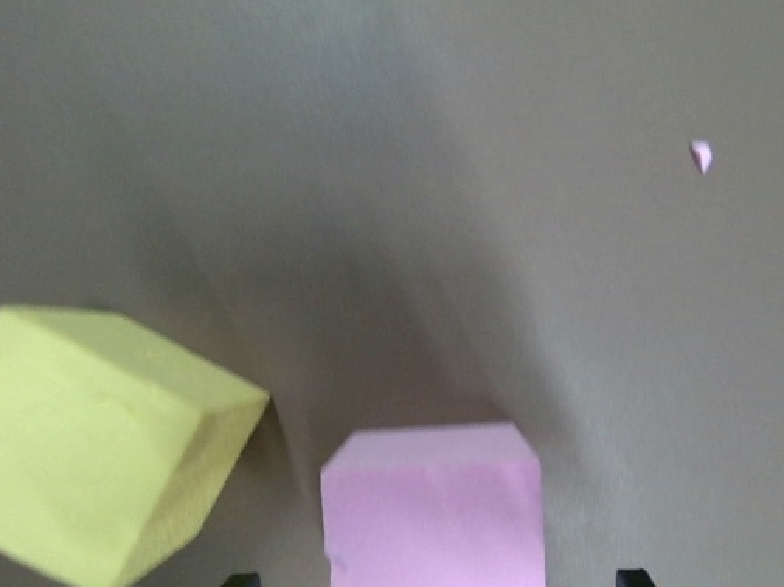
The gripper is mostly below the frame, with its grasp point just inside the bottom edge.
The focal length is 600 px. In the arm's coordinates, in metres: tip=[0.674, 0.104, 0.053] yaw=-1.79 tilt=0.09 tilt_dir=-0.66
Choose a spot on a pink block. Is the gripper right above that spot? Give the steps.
Pink block: at (433, 575)
Going straight down, the gripper lands at: (440, 575)
Error right in the picture ≈ -0.002 m
Error up in the picture ≈ 0.001 m
Picture right, in the arm's axes = (cos(yaw), sin(yaw)) = (cos(-1.79), sin(-1.79)) = (-0.217, -0.976)
Picture up, in the arm's axes = (-sin(yaw), cos(yaw)) = (0.976, -0.217)
Move = error right × picture right + error up × picture up = -0.002 × (-0.217, -0.976) + 0.001 × (0.976, -0.217) = (0.001, 0.002) m
Target = tip + move = (0.674, 0.104) + (0.001, 0.002) = (0.675, 0.106) m
Distance to move = √(0.001² + 0.002²) = 0.002 m
Lined up (within 0.02 m)? 0.002 < 0.02, so yes
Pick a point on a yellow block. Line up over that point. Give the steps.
Yellow block: at (106, 441)
Going straight down, the gripper lands at: (440, 575)
Error right in the picture ≈ -0.091 m
Error up in the picture ≈ 0.039 m
Picture right, in the arm's axes = (cos(yaw), sin(yaw)) = (cos(-1.79), sin(-1.79)) = (-0.217, -0.976)
Picture up, in the arm's axes = (-sin(yaw), cos(yaw)) = (0.976, -0.217)
Move = error right × picture right + error up × picture up = -0.091 × (-0.217, -0.976) + 0.039 × (0.976, -0.217) = (0.058, 0.080) m
Target = tip + move = (0.674, 0.104) + (0.058, 0.080) = (0.732, 0.184) m
Distance to move = √(0.058² + 0.080²) = 0.099 m
Lined up to begin with (within 0.02 m)? 0.099 ≥ 0.02, so no
